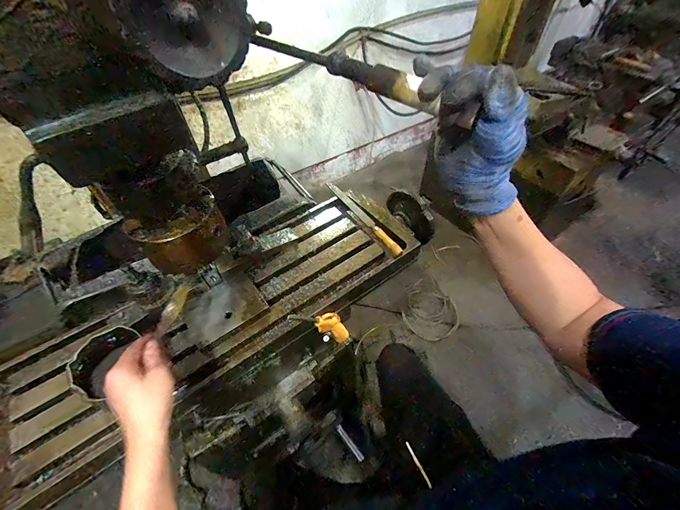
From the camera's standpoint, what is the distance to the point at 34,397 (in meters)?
0.485

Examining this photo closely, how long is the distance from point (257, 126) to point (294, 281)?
130.7 cm

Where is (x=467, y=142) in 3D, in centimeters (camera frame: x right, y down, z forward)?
(10.6, -9.3, 25.1)

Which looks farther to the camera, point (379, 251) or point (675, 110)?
point (379, 251)

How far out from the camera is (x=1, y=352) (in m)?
0.969

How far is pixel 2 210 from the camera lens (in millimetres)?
1282

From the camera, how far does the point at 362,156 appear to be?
7.269 ft

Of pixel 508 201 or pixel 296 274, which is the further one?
pixel 296 274

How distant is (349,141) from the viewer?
2.061 metres

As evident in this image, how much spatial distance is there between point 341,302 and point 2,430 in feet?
1.847

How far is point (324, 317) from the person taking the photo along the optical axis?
545mm

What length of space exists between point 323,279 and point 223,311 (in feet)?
0.614

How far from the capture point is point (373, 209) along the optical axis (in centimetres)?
70.7

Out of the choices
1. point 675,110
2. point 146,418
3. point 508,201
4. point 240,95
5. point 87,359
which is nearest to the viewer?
point 675,110

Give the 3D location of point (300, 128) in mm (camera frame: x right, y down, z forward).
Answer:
(-233, -746, 1784)

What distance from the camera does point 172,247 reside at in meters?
0.511

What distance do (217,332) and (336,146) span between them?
176.1 centimetres

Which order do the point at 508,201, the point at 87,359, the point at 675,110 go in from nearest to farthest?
the point at 675,110
the point at 508,201
the point at 87,359

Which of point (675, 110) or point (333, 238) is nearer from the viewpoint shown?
point (675, 110)

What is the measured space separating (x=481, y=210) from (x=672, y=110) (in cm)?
13.5

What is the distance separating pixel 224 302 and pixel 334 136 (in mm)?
1669

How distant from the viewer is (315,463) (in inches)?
23.91

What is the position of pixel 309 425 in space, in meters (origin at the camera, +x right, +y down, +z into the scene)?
(-0.062, 0.354, 0.627)
